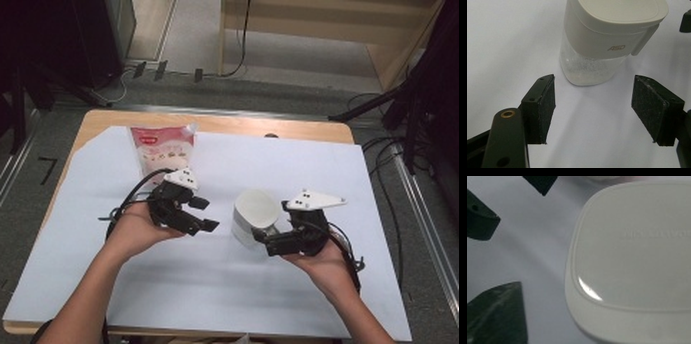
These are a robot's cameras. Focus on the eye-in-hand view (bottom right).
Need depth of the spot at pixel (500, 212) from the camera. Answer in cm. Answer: About 34.4 centimetres
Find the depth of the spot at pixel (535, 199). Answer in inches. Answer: About 13.7 inches
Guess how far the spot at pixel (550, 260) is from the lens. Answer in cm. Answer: About 27.7 centimetres
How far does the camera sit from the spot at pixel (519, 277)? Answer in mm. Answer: About 272 millimetres
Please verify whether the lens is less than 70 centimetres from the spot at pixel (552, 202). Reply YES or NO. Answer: YES
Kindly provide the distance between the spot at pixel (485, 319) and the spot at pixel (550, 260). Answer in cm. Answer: About 20.5 centimetres
